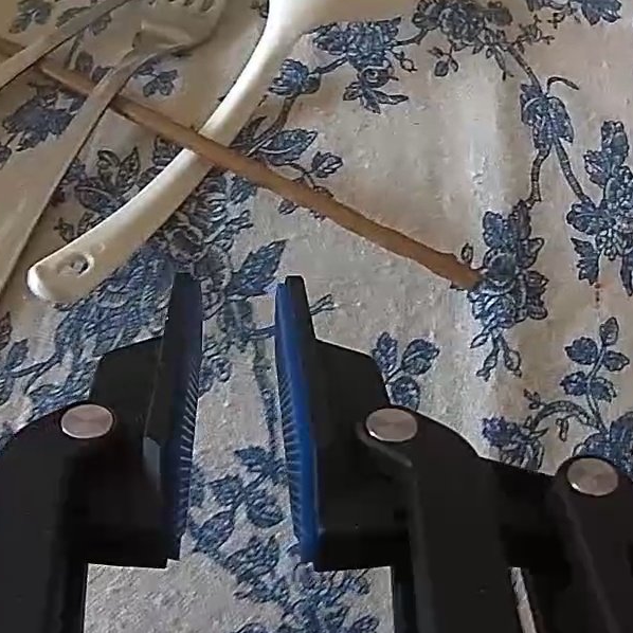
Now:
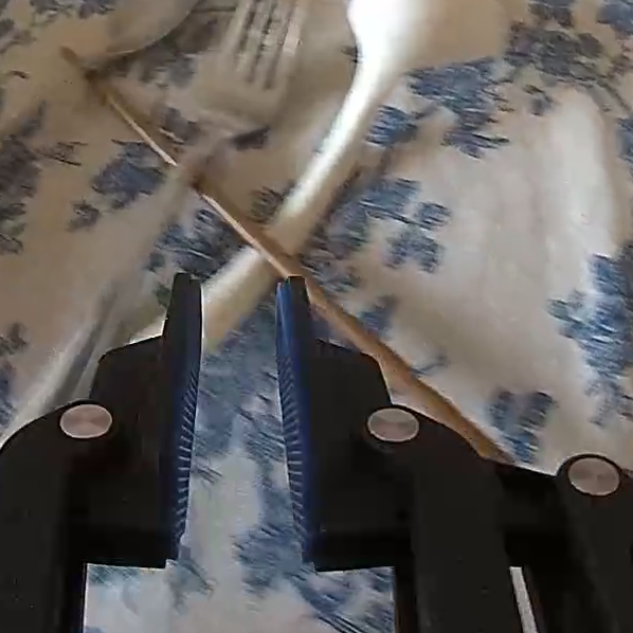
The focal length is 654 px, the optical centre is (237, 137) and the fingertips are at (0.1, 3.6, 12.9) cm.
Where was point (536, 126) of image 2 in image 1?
[437, 86]
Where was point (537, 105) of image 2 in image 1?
[441, 67]
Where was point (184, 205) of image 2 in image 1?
[89, 146]
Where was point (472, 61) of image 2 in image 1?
[379, 21]
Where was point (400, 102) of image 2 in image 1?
[304, 56]
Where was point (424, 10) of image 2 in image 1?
out of view
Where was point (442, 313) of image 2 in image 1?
[331, 258]
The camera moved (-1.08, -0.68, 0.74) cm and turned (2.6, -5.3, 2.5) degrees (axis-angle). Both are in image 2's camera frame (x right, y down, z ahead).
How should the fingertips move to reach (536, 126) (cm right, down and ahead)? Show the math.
In image 1: (437, 86)
Lens distortion: too large to triangulate
Depth ~ 18.5 cm
Right of the camera ~ 9.1 cm
Down from the camera ~ -0.3 cm
From the fingertips = (right, down, depth) - fingertips = (9.1, -0.3, 18.5) - (0.1, 3.6, 12.9) = (9.0, -3.9, 5.6) cm
Between the fingers? no
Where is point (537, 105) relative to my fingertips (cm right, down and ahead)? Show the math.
In image 1: (441, 67)
Lens distortion: too large to triangulate
Depth ~ 19.0 cm
Right of the camera ~ 9.4 cm
Down from the camera ~ -1.0 cm
From the fingertips = (right, down, depth) - fingertips = (9.4, -1.0, 19.0) - (0.1, 3.6, 12.9) = (9.3, -4.6, 6.1) cm
Between the fingers? no
